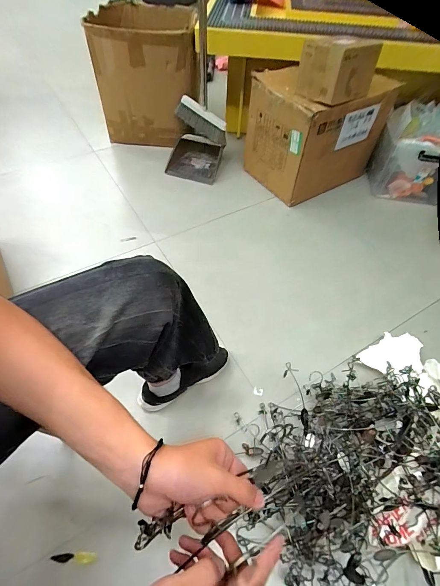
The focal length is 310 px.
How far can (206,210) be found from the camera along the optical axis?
1.399m

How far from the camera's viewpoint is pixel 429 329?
1.058m

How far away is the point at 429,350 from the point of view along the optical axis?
3.290 ft

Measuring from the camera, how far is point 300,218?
4.543 feet

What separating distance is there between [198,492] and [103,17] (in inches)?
80.79

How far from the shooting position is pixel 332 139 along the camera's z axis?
1.262 m

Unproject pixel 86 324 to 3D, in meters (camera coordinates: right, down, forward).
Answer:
(-0.167, 0.040, 0.390)

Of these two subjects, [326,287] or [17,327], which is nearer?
[17,327]

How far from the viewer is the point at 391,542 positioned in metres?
0.642

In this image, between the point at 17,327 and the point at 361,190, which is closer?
the point at 17,327

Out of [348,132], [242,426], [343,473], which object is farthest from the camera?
[348,132]

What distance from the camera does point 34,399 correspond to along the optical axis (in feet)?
1.019

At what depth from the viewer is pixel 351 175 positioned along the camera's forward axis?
4.887 ft

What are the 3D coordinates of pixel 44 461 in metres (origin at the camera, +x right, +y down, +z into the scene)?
(-0.436, 0.418, 0.770)

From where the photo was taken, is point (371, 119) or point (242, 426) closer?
point (242, 426)

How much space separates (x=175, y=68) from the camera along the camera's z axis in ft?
4.561

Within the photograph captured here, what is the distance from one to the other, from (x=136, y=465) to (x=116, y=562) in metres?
0.566

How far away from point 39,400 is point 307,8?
2261mm

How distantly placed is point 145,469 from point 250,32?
5.687 feet

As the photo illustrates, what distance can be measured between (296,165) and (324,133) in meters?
0.151

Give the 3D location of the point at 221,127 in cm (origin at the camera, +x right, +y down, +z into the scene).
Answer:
(0.9, -78.0, 146.2)

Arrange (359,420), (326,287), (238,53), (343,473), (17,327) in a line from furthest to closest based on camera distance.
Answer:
(238,53) > (326,287) > (359,420) > (343,473) > (17,327)

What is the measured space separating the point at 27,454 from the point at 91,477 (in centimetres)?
16.6
